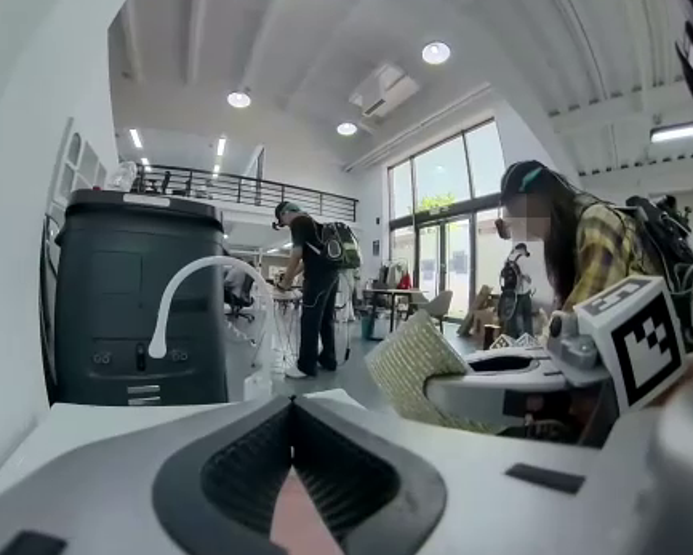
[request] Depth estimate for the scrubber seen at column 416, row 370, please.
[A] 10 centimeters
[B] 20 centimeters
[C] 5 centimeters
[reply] [B]
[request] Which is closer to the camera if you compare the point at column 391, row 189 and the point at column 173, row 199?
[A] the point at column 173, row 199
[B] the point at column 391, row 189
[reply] [A]
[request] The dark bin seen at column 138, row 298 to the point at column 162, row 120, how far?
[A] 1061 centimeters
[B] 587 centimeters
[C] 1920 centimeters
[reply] [B]
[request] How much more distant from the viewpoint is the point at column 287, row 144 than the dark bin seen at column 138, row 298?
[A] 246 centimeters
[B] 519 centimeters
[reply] [B]
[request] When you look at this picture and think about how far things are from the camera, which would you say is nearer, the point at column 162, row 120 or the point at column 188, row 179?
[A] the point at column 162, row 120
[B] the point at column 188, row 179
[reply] [A]
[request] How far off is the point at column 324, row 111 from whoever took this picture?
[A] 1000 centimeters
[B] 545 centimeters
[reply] [B]
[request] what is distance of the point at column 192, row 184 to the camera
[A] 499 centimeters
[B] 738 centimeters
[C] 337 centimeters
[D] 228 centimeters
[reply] [A]
